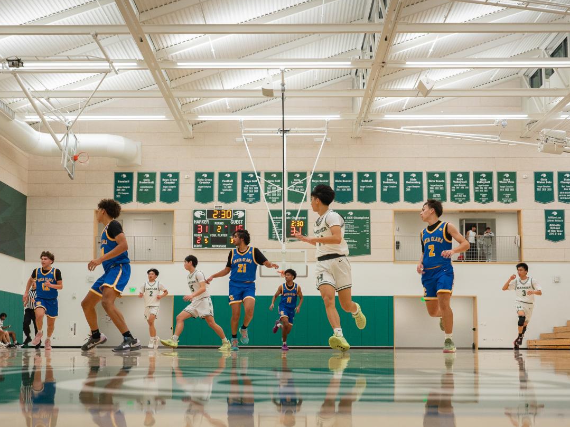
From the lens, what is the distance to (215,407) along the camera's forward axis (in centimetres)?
191

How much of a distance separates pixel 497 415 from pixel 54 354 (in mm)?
7018

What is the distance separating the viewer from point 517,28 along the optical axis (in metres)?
14.2

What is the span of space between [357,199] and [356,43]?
240 inches

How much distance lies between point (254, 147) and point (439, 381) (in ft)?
66.1

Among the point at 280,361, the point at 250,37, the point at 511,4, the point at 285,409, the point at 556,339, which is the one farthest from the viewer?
the point at 556,339

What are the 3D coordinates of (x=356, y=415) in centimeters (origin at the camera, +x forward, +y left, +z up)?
(170, -19, -53)

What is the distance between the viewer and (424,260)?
29.5 feet

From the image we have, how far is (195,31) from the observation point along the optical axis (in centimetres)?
1436

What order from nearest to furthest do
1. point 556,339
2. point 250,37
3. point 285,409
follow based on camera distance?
point 285,409 < point 250,37 < point 556,339

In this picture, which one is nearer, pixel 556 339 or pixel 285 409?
pixel 285 409

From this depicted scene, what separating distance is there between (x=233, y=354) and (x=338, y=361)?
2477 mm

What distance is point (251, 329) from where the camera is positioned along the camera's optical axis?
21.4 meters

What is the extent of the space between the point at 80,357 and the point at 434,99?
18669 millimetres

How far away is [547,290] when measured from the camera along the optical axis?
22.1 meters

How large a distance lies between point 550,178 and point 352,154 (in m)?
6.77

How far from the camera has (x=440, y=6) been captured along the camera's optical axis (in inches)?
604

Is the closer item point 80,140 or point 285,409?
point 285,409

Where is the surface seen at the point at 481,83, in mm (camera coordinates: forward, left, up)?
(22289, -6522, 4290)

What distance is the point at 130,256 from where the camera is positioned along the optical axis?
72.8ft

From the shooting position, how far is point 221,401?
6.83 ft

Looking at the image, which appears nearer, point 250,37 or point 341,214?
point 250,37

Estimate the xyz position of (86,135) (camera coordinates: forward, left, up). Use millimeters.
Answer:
(21747, 6526, 2532)
